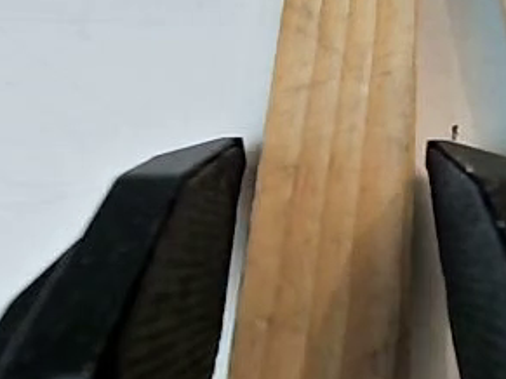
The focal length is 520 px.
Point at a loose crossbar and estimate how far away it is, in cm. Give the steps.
Position in the image: (346, 171)
Endpoints: (260, 163), (415, 169)
Size in pixels = sqrt((415 - 260)**2 + (169 - 163)**2) = 155 px
True size ~ 2.7 cm
Distance = focal length * true size / size in pixels = 520 * 2.7 / 155 = 9.1 cm
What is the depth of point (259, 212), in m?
0.086
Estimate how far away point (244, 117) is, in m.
0.107
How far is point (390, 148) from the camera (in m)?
0.093
